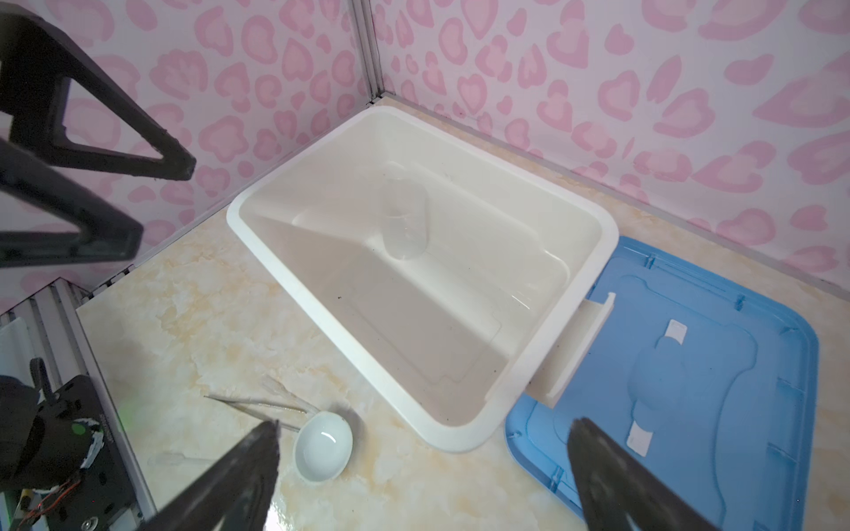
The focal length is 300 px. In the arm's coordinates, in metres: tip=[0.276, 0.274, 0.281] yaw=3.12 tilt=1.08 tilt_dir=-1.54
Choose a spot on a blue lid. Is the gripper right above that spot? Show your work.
Blue lid: pixel (689, 367)
Spot straight below the gripper: (446, 472)
Offset right in the picture ≈ 0.287 m
Offset up in the picture ≈ 0.092 m
Picture right, in the arm's axes = (cos(yaw), sin(yaw)) = (cos(3.12), sin(3.12)) = (-1.000, 0.022)
Picture up, in the arm's axes = (-sin(yaw), cos(yaw)) = (-0.022, -1.000)
Move = offset right × picture right + offset up × picture up = 0.287 × (-1.000, 0.022) + 0.092 × (-0.022, -1.000) = (-0.289, -0.086) m
Goal = tip + move = (0.276, 0.274) + (-0.289, -0.086) = (-0.013, 0.188) m
Length of the move = √((-0.289)² + (-0.086)²) = 0.302 m
Lined up (within 0.02 m)? 0.302 ≥ 0.02, so no
